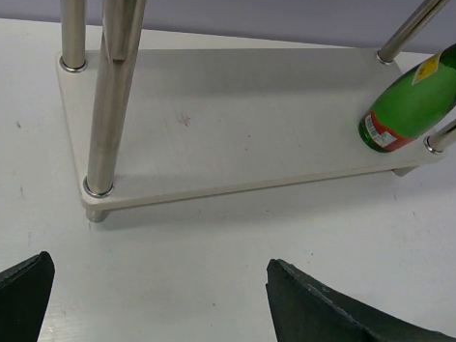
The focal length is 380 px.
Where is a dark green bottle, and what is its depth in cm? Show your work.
Position in the image: (420, 98)
Edges: (411, 68), (447, 114)
Apparent size = √((447 − 411)² + (114 − 68)²) = 58 px
True size ≈ 6.5 cm
Depth = focal length × true size ÷ apparent size = 380 × 6.5 ÷ 58 = 42.6 cm
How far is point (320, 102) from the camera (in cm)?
49.3
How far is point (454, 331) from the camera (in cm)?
48.1
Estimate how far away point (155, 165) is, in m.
0.396
